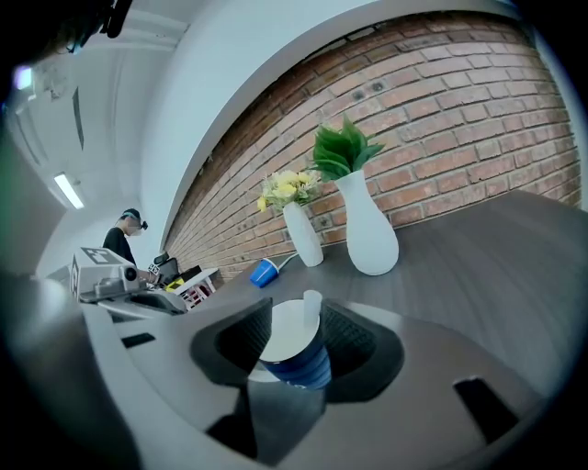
The camera sees the spot at pixel column 300, row 190 at a depth of 387 mm.
The distance from the camera to the spot at pixel column 260, row 108 is 468 mm.
The distance from the camera to the spot at pixel column 356, row 237 is 258 mm.
In this photo, of the spot at pixel column 381, row 187 and the spot at pixel column 220, row 128, the more distant one is the spot at pixel column 220, row 128.
The spot at pixel column 356, row 237 and the spot at pixel column 300, row 190 are 211 mm apart.
Measured from the camera, the spot at pixel column 320, row 215 is 521 mm away.
